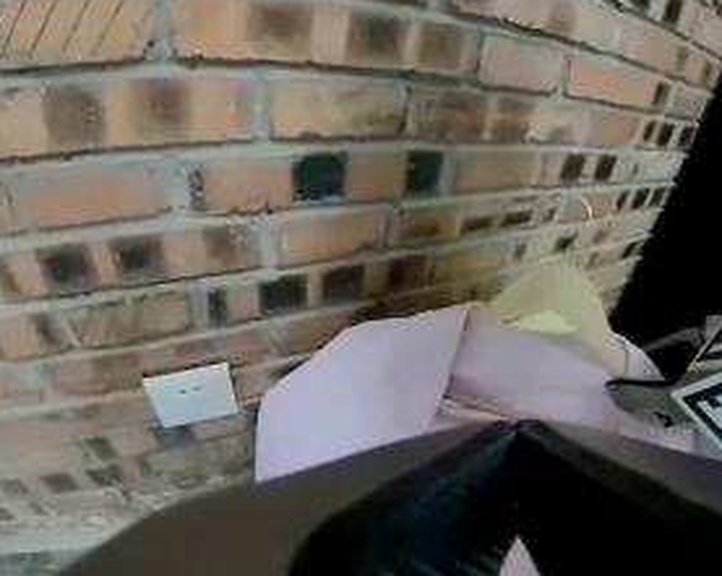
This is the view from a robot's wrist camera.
Range to pixel (x=566, y=319) (inches)? 12.4
Hey, which is nearer the camera, pixel (x=212, y=115) or pixel (x=548, y=76)? pixel (x=212, y=115)
What is the direct line distance between pixel (x=566, y=319) and pixel (x=548, y=76) (inches)? 9.4
Ranking pixel (x=551, y=37) and pixel (x=686, y=71) by distance from the camera, which comes out farther? pixel (x=686, y=71)
